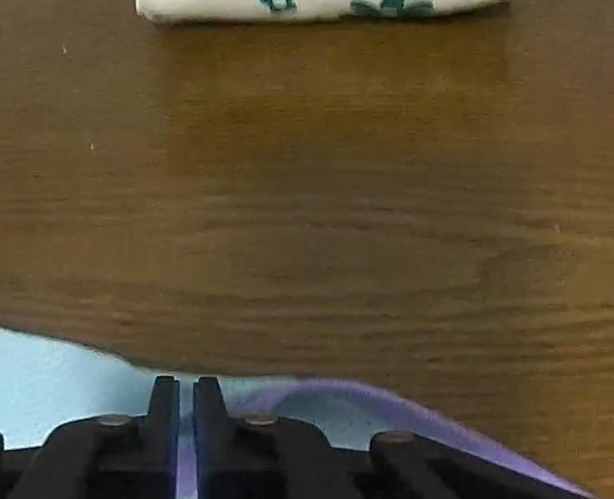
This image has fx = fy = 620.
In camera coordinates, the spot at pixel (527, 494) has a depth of 0.076 metres.
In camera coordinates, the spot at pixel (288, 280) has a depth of 0.195 metres.
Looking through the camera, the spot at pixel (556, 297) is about 0.185 metres away.
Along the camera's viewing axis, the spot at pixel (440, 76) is 0.232 metres out.
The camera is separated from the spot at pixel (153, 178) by 0.219 metres.
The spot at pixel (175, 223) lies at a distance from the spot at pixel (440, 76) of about 0.116 metres.
